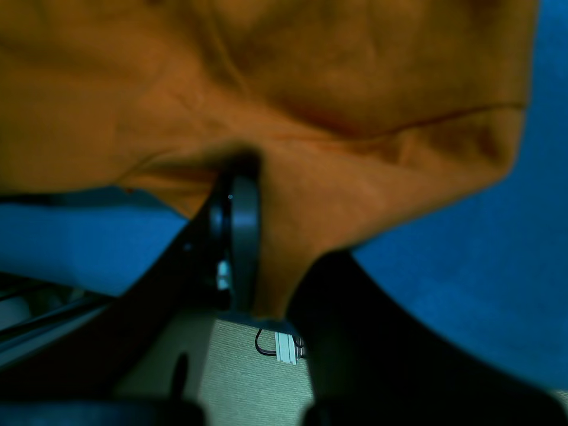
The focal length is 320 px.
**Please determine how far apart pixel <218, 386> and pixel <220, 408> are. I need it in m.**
0.084 m

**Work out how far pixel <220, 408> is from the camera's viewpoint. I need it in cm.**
110.9 cm

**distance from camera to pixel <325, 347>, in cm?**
7.3 cm

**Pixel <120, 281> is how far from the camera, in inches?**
6.3 in

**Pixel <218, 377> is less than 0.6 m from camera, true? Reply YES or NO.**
NO

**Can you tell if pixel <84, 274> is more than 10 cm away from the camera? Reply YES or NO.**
YES

